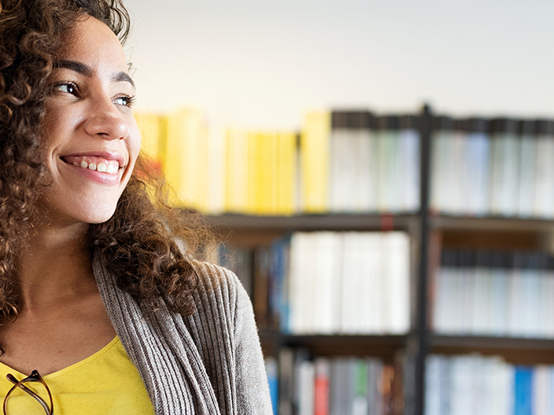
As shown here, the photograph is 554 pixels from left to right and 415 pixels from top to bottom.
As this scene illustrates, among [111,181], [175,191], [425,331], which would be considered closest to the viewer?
[111,181]

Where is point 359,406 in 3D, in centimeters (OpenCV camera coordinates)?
(24, 58, 235)

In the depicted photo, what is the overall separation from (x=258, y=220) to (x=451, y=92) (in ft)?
2.78

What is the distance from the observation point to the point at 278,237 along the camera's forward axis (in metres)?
2.61

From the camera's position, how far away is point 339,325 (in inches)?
91.9

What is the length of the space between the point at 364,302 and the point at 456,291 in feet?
0.89

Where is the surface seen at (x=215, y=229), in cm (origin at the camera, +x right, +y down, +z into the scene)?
(-18, 6, 233)

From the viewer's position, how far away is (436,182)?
2363mm

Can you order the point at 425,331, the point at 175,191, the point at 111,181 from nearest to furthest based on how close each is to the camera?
the point at 111,181 < the point at 175,191 < the point at 425,331

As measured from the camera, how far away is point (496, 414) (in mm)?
2388

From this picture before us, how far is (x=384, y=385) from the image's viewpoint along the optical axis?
2.37 metres

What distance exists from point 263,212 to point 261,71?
583mm

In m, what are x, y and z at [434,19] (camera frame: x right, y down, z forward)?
(0.53, -0.63, 2.72)

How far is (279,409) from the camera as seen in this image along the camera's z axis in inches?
92.1

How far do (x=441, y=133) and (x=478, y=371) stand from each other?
27.7 inches

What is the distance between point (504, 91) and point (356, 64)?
0.49 metres

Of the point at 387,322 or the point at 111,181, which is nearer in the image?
the point at 111,181

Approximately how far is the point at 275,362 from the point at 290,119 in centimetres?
81

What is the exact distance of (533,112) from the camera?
2.70 metres

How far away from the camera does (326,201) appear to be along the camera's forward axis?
2.33m

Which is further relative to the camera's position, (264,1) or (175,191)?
(264,1)

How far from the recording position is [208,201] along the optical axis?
2.31 metres
